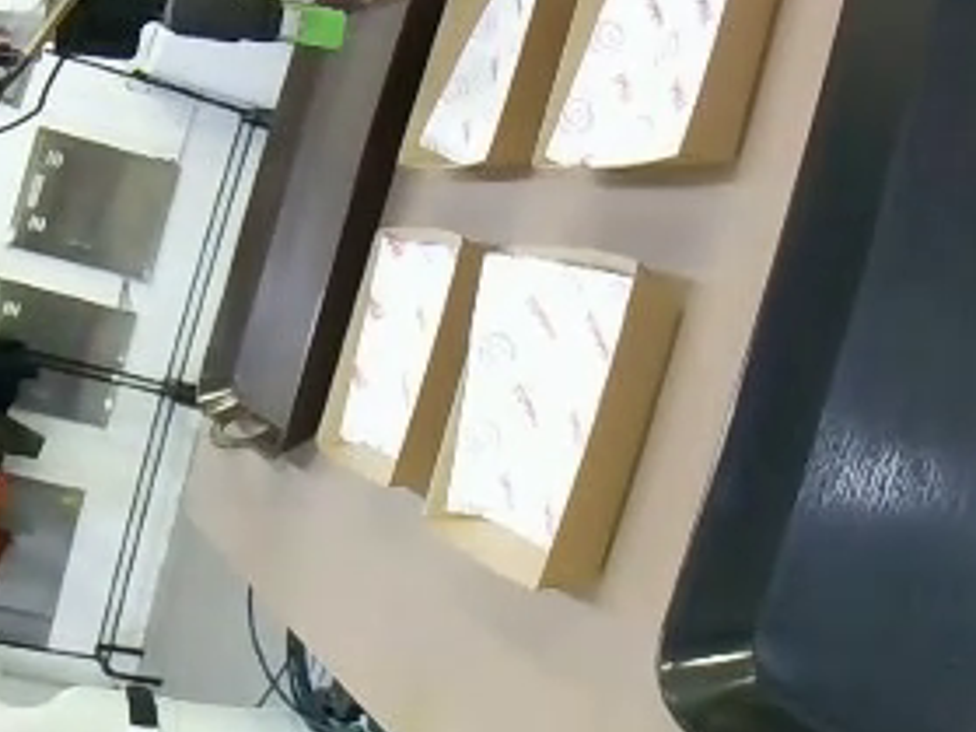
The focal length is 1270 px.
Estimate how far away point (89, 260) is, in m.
4.09
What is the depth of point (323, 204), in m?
0.97
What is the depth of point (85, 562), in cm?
438.6
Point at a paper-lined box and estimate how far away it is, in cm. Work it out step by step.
Location: (393, 401)
Edge pixels: (369, 479), (438, 233)
Apparent size = √((438 − 369)² + (479 − 233)²) = 255 px
Real size ≈ 14.8 cm
Depth = focal length × real size / apparent size = 1270 × 14.8 / 255 = 73.7 cm
